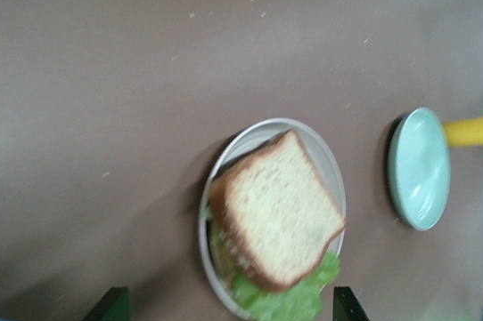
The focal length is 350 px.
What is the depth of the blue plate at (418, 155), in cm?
57.9
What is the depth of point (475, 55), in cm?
86.3
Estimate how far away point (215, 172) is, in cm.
30.7
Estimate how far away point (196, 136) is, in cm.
31.5
